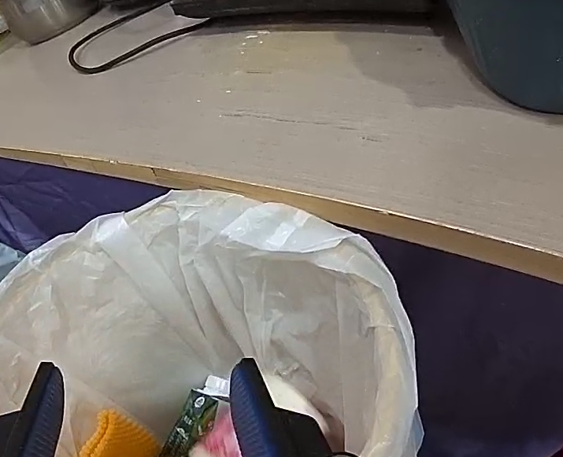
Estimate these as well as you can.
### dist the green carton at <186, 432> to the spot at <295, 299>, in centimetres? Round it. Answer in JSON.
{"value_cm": 16}

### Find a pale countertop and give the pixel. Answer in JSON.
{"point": [379, 128]}

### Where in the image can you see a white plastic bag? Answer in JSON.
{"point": [301, 271]}

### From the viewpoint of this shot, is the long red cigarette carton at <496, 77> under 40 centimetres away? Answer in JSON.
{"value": null}

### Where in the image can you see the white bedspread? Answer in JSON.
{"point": null}

